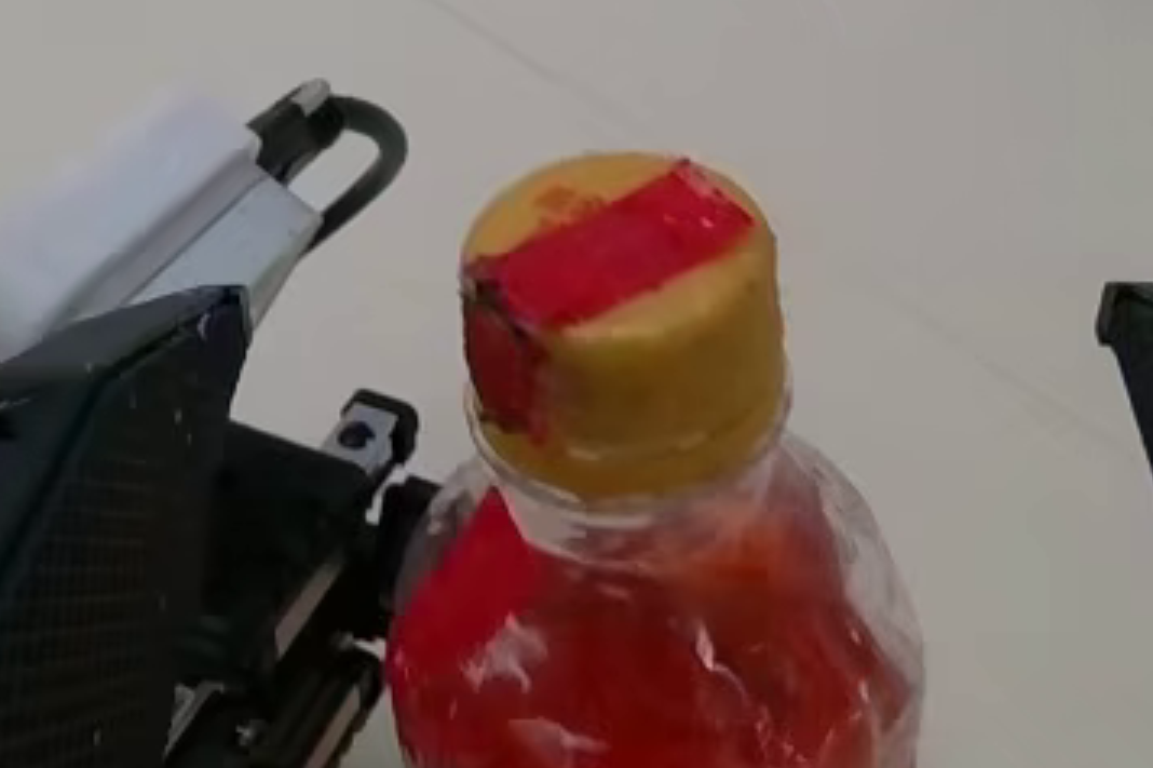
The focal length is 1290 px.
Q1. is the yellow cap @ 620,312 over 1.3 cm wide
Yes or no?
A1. yes

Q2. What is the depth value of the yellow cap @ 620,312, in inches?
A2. 4.2 in

